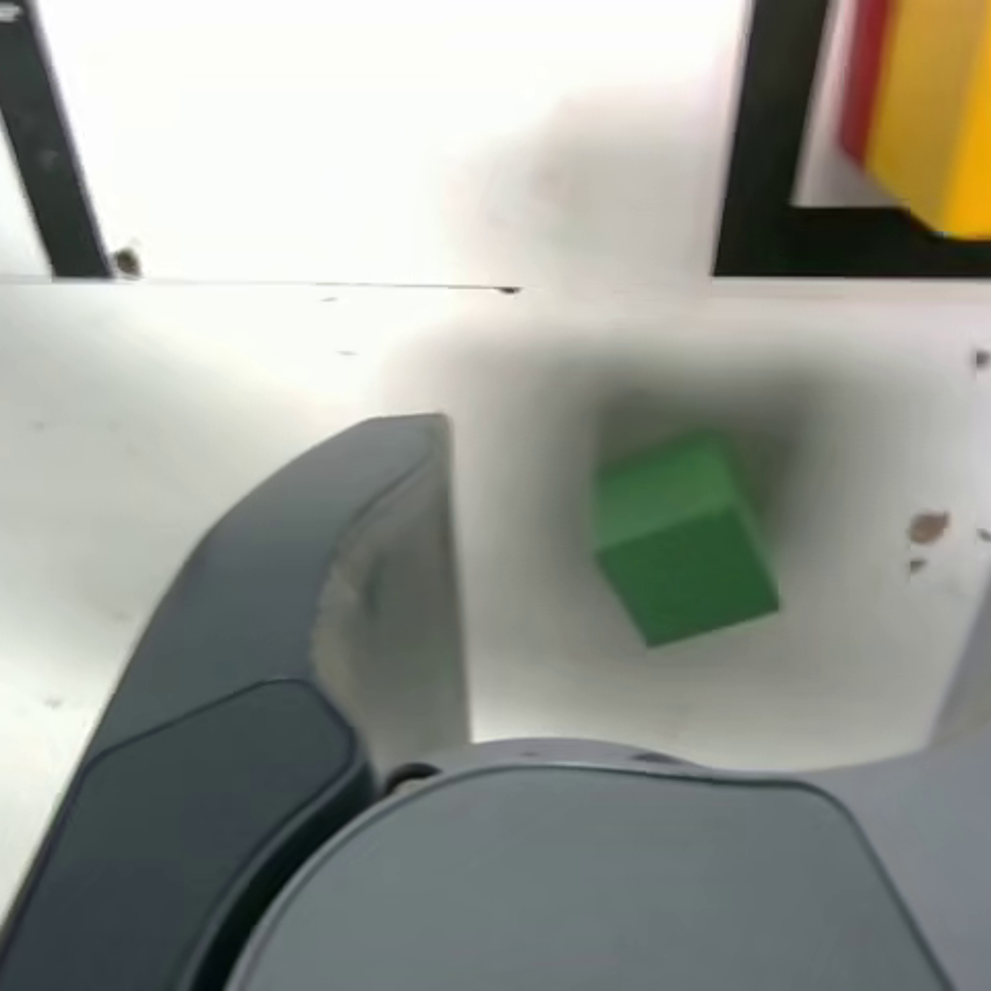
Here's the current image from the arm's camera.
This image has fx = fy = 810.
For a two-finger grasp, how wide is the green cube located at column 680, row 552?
approximately 4.2 centimeters

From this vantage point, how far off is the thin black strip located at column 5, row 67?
approximately 20.6 centimeters

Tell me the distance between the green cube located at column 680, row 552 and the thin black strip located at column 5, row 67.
approximately 21.7 centimeters

